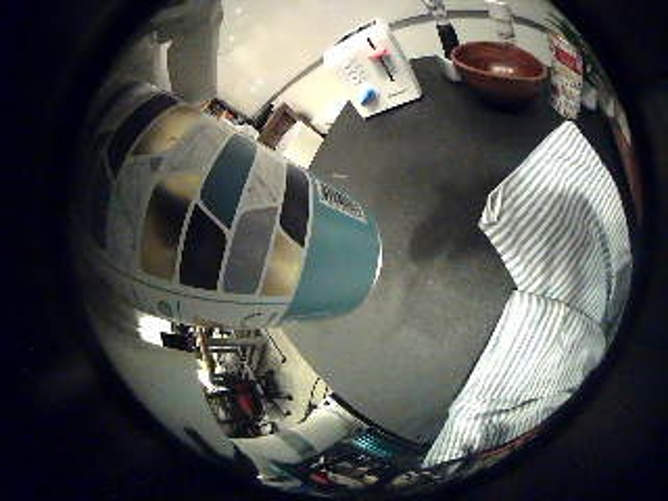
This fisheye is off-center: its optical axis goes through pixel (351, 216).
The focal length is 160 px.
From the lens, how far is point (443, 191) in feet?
0.706

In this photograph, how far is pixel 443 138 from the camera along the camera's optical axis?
242mm

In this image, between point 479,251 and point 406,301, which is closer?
point 479,251

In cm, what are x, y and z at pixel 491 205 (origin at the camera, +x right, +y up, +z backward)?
(16.2, 0.6, -14.8)

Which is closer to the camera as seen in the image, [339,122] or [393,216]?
[393,216]

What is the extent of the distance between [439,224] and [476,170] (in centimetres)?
10.3

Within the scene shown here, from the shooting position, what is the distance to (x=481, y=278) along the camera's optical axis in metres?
0.148

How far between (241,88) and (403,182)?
5.003 ft

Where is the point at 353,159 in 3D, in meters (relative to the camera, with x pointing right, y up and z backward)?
(-0.001, 0.119, -0.356)

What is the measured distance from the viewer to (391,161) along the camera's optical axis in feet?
0.957

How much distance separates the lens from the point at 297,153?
2.646 feet

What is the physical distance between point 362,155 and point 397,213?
0.561ft

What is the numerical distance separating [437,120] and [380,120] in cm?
14.3

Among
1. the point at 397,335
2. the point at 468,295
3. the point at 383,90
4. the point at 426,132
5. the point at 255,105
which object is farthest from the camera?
the point at 255,105

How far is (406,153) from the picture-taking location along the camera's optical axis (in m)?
0.278

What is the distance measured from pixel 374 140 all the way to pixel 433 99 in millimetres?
172

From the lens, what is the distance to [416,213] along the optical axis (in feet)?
0.751

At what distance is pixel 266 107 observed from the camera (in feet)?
3.509

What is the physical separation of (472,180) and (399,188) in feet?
0.385

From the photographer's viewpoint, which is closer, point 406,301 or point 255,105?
point 406,301

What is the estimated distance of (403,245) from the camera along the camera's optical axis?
0.734 feet

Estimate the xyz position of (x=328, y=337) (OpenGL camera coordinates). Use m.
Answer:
(-0.045, -0.224, -0.231)

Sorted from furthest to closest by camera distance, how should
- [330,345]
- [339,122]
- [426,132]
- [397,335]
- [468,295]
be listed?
1. [339,122]
2. [426,132]
3. [330,345]
4. [397,335]
5. [468,295]
